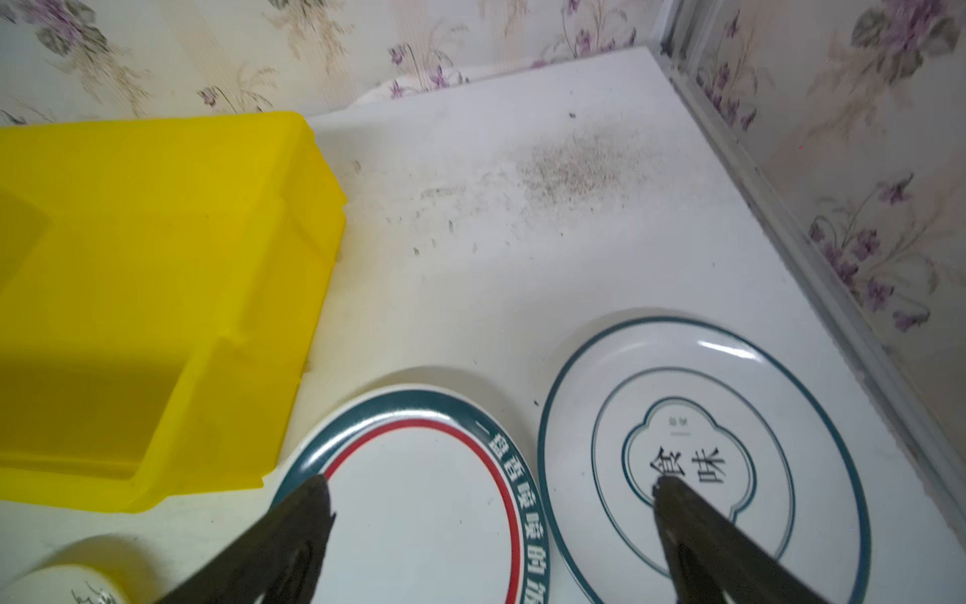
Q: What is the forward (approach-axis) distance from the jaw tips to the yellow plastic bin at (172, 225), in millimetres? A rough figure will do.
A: 275
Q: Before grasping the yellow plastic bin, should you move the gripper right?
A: No
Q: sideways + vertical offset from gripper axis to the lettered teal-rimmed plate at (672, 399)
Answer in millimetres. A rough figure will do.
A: right by 130, then down by 78
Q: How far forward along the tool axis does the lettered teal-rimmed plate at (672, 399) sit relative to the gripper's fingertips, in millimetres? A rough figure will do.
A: 119
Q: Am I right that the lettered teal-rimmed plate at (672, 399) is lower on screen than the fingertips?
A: No
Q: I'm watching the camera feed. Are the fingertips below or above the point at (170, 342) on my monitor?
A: Below
